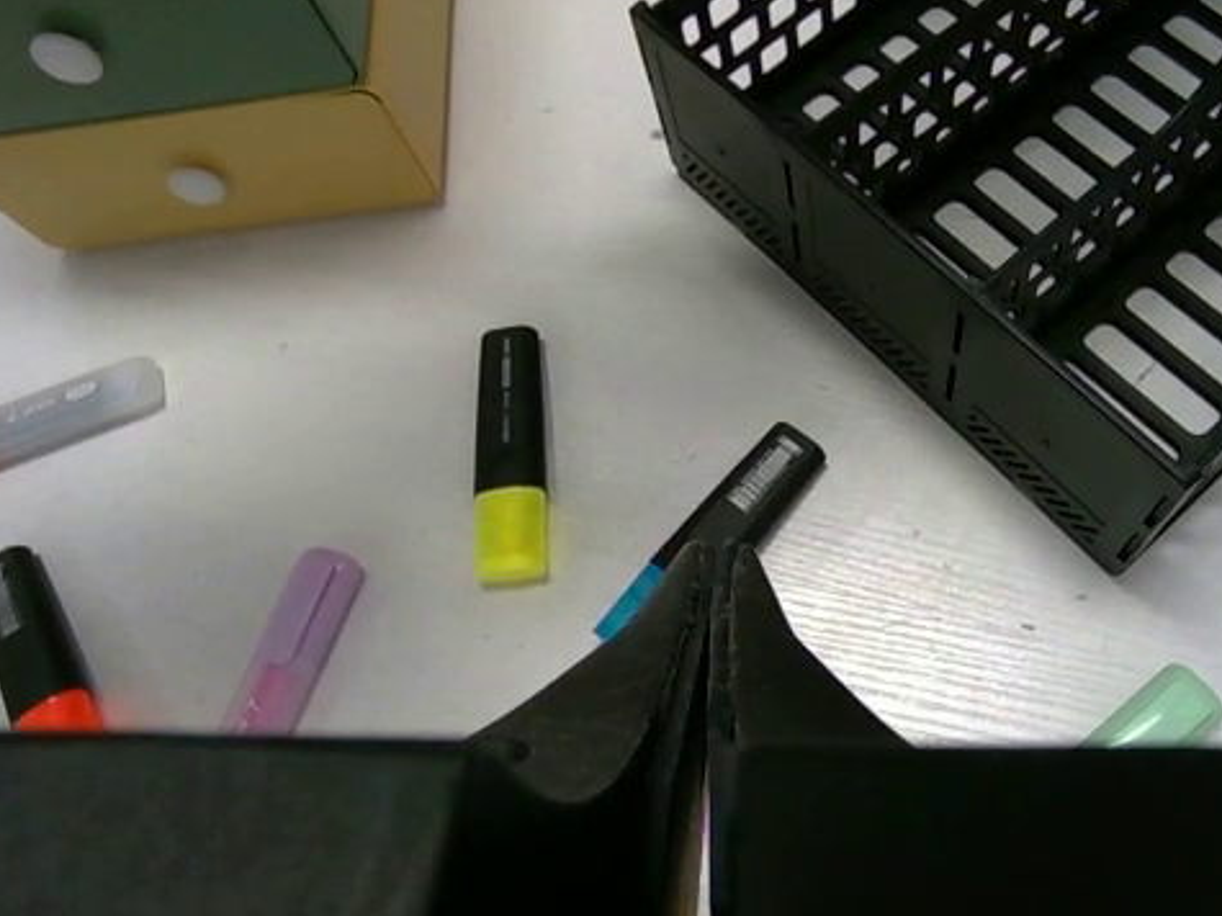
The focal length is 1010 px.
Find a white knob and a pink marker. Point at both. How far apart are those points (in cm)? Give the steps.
White knob: pixel (68, 57), depth ≈ 35.1 cm
Pink marker: pixel (325, 582), depth ≈ 37.2 cm
Offset in the image plane ≈ 20.5 cm
Depth offset = 37.2 − 35.1 = 2.1 cm
Total distance = √(offset in the image plane² + depth offset²) = √(20.5² + 2.1²) = 20.6 cm
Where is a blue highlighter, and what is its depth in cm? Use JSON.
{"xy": [780, 467], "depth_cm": 37.3}
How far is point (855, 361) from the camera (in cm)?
40.1
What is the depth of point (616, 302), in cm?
42.3
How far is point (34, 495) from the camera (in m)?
0.417
